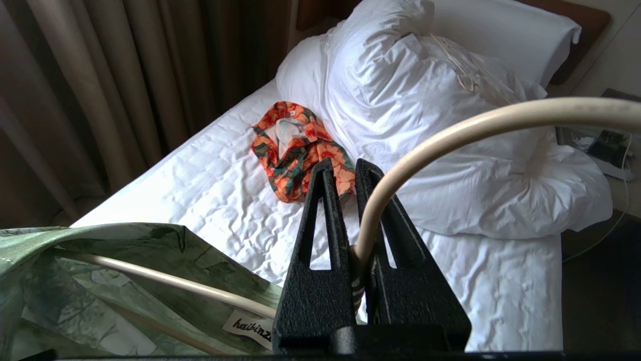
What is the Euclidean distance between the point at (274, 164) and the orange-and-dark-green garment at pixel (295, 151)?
I get 102 mm.
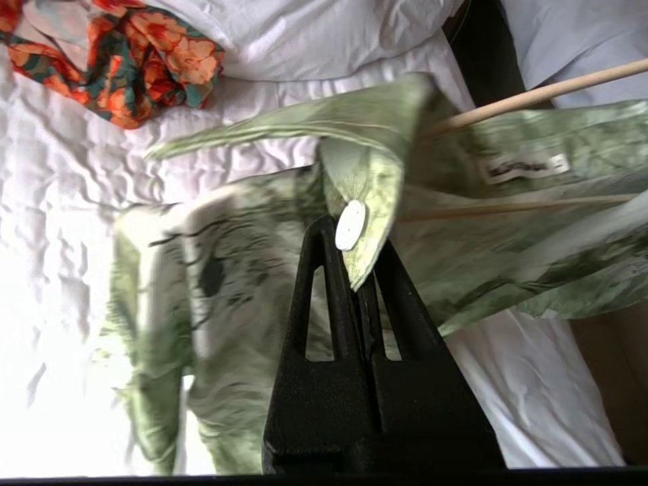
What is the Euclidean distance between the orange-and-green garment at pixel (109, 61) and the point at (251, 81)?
I get 282 mm.
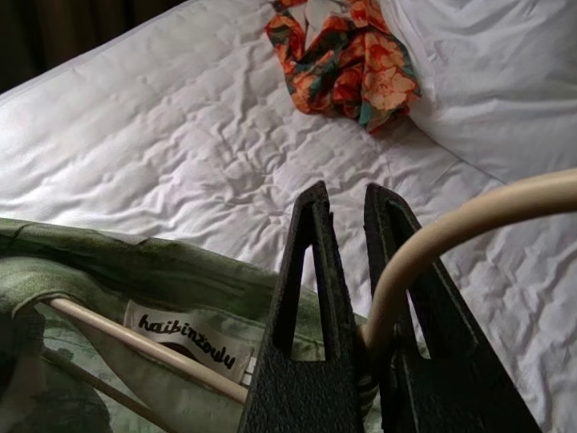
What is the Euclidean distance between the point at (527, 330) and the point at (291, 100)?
I get 600 mm.
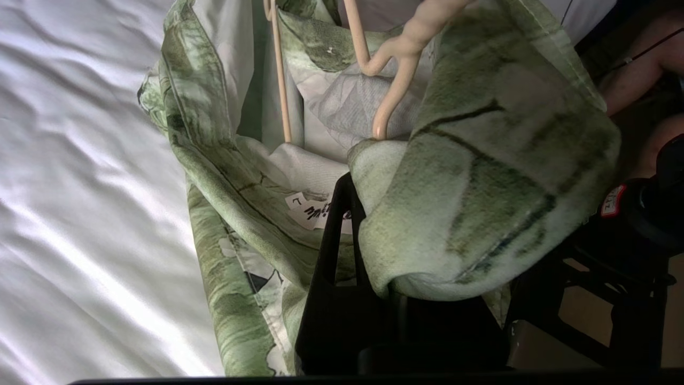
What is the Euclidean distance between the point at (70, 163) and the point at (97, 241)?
I get 72 mm.
